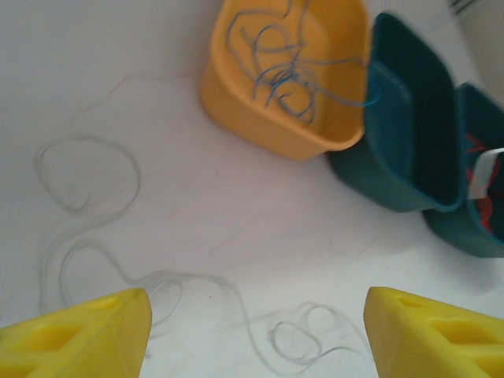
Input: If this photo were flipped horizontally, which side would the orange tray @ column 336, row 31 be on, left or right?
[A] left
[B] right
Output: A
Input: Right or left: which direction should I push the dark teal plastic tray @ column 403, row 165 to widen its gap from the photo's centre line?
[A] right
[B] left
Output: A
